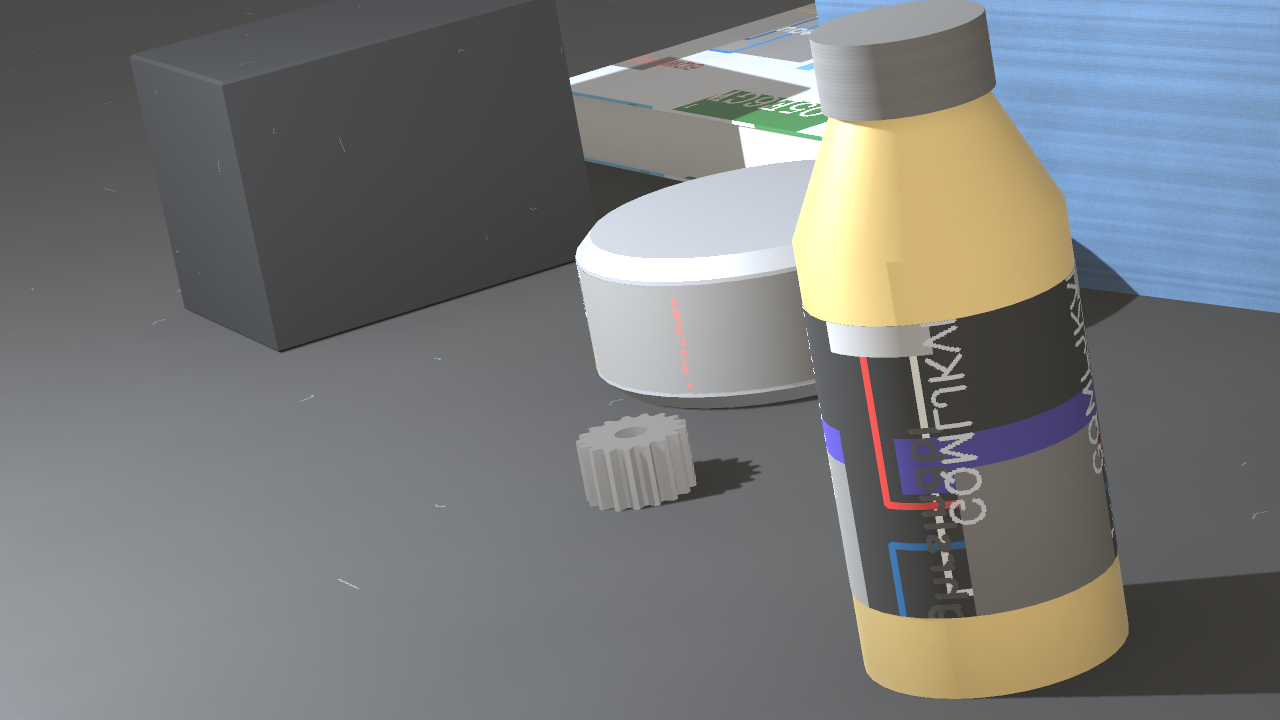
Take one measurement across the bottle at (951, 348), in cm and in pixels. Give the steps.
Real size ≈ 4.7 cm
Endpoints: (814, 371), (1084, 327)
Size in pixels = sqrt((1084 - 814)^2 + (371 - 327)^2) = 274 px
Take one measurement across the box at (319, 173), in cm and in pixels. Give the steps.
Real size ≈ 11.3 cm
Endpoints: (163, 208), (576, 116)
Size in pixels = sqrt((576 - 163)^2 + (208 - 116)^2) = 423 px
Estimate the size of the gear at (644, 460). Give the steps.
Real size ≈ 2.3 cm
Endpoints: (582, 472), (690, 452)
Size in pixels = sqrt((690 - 582)^2 + (472 - 452)^2) = 110 px
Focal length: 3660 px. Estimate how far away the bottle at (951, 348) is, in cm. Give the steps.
Distance = focal length * real size / size in pixels = 3660 * 4.7 / 274 = 62.8 cm
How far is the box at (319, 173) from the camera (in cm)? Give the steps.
Distance = focal length * real size / size in pixels = 3660 * 11.3 / 423 = 97.8 cm
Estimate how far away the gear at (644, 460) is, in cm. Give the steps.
Distance = focal length * real size / size in pixels = 3660 * 2.3 / 110 = 76.5 cm
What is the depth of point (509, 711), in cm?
66.1
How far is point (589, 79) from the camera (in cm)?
106.8
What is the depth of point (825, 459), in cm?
76.6
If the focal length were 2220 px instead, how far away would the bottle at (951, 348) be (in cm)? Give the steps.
Distance = focal length * real size / size in pixels = 2220 * 4.7 / 274 = 38.1 cm
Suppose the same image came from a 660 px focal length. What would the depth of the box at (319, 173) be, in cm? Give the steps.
Distance = focal length * real size / size in pixels = 660 * 11.3 / 423 = 17.6 cm
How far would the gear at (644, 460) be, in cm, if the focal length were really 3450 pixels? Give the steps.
Distance = focal length * real size / size in pixels = 3450 * 2.3 / 110 = 72.1 cm
